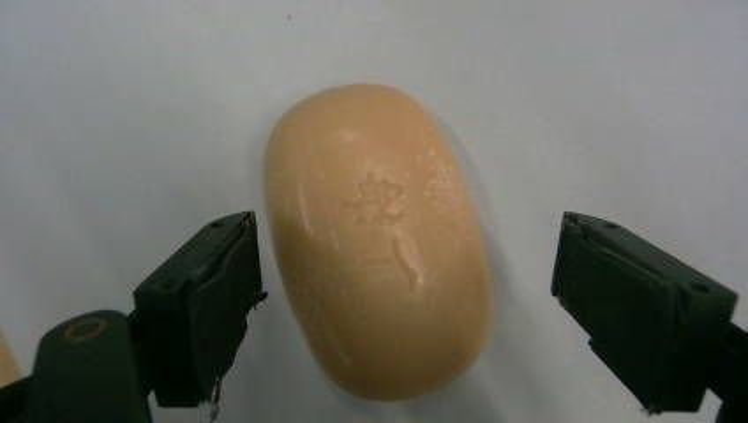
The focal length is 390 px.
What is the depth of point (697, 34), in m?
0.140
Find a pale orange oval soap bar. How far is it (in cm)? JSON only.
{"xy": [378, 242], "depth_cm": 9.9}
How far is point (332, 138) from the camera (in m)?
0.105
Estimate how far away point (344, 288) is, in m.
0.099
